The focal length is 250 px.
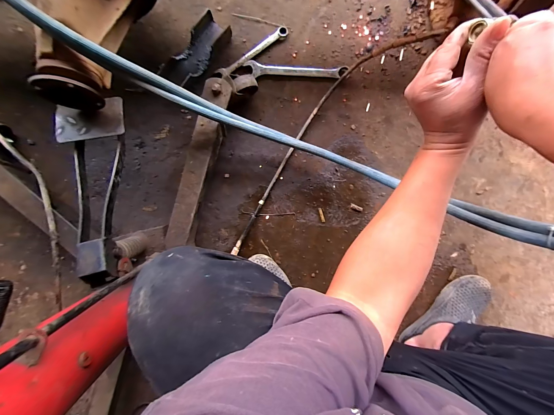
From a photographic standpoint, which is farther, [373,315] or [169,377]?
[373,315]

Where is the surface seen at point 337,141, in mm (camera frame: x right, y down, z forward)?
(150, -165, 626)

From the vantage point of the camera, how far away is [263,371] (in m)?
0.191

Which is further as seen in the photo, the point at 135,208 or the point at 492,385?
the point at 135,208

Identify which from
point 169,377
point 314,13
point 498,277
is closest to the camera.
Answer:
point 169,377

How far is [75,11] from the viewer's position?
1.257 ft

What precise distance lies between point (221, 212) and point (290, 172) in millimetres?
202

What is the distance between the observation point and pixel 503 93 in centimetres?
22.9

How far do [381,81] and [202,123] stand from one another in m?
0.445

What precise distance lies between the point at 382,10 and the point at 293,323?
0.726 metres

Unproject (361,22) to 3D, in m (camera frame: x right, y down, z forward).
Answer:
(0.203, -0.445, 0.604)

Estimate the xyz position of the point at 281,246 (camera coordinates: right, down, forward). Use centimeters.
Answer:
(1.0, 9.8, 63.7)

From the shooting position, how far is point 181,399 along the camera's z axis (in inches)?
6.79

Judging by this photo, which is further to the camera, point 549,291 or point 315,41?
point 549,291

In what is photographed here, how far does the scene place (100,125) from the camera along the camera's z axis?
1.570ft

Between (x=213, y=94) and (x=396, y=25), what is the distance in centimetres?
47.1

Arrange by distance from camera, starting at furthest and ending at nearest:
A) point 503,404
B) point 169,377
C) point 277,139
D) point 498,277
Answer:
point 498,277 > point 277,139 > point 503,404 > point 169,377

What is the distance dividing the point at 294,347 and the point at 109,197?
1.378ft

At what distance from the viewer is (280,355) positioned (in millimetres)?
210

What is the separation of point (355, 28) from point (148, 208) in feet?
2.169

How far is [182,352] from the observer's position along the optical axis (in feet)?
0.711

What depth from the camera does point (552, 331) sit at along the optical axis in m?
0.668

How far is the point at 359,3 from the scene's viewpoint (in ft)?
1.965
